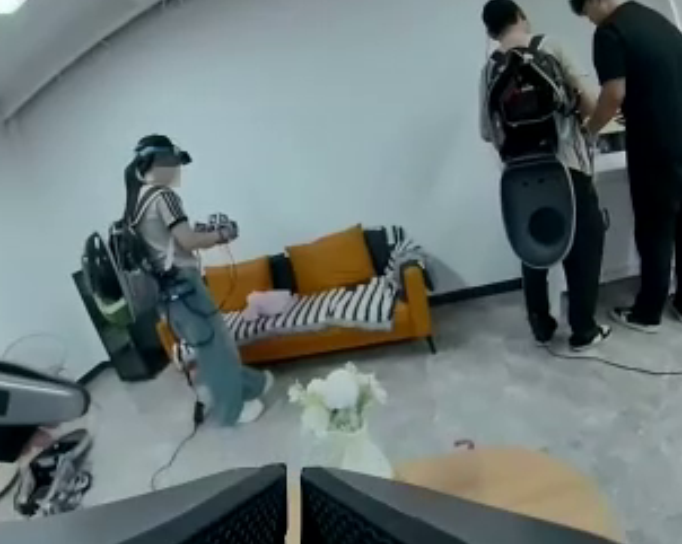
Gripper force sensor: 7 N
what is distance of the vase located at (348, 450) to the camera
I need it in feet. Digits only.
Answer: 1.9
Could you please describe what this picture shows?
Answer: The picture shows a room with a pale wall where a person wearing a cap and a backpack stands by an orange sofa, two other people stand at a counter on the right, and white flowers sit in the foreground.
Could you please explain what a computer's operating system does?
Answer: It manages the computer's hardware and lets other programs run.
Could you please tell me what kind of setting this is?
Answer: It is an indoor room with pale walls and a grey floor.
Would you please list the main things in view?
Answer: There are three people, an orange sofa with cushions and a striped cloth, backpacks, white flowers, a wooden tabletop and some cables.
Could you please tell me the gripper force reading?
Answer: It is 7 N.
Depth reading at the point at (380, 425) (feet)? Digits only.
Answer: 4.7
